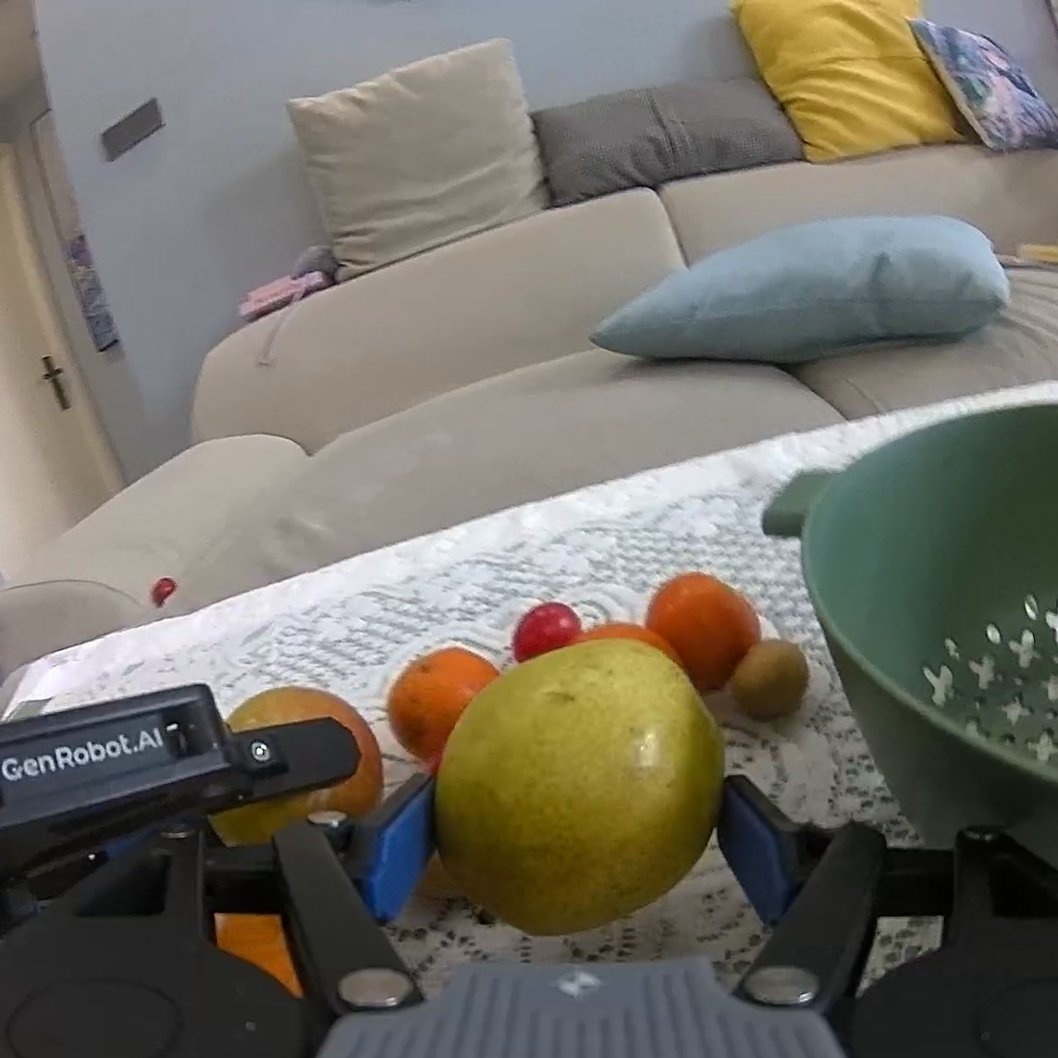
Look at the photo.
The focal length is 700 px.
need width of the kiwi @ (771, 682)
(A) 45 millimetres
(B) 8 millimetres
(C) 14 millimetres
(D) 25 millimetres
(D) 25 millimetres
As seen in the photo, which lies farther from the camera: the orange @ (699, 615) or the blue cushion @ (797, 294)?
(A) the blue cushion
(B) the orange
(A) the blue cushion
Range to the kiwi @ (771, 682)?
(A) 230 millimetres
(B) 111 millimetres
(A) 230 millimetres
